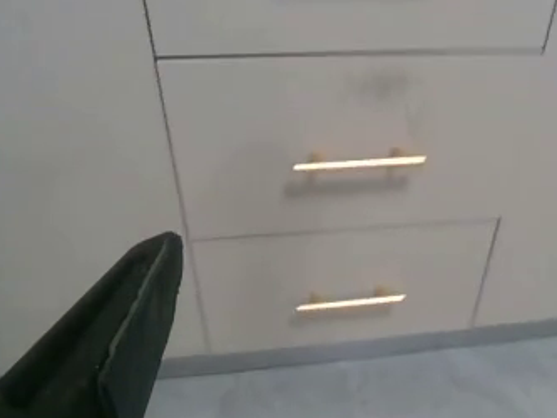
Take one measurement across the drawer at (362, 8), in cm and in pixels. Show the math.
Real size ≈ 40.5 cm
Endpoints: (149, 8), (552, 8)
Apparent size = 552 − 149 = 403 px
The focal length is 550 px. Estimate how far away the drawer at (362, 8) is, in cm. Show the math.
Distance from the camera = focal length × real size / apparent size = 550 × 40.5 / 403 = 55.3 cm
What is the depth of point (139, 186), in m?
0.613
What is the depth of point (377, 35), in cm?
55.9
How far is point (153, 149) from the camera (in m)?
0.587
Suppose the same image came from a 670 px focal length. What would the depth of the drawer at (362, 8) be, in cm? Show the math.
Distance from the camera = focal length × real size / apparent size = 670 × 40.5 / 403 = 67.3 cm
